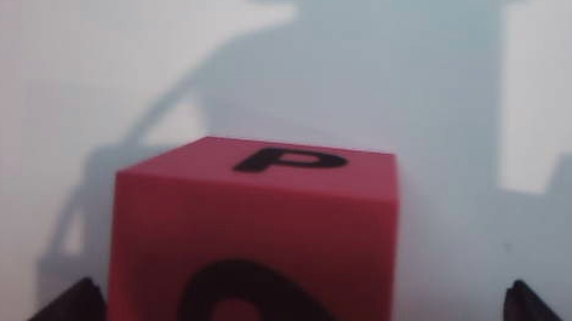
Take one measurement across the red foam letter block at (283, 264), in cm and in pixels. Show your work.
True span ≈ 4.9 cm
Edge pixels: (112, 255), (392, 271)
Apparent span = √((392 − 112)² + (271 − 255)²) = 280 px
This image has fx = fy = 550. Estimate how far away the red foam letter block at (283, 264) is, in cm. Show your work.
Depth = focal length × true span / apparent span = 550 × 4.9 / 280 = 9.6 cm
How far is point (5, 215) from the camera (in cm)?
15.2
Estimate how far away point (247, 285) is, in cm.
9.6
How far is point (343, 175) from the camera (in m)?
0.114
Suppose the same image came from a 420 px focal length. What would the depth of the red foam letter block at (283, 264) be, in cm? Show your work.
Depth = focal length × true span / apparent span = 420 × 4.9 / 280 = 7.3 cm
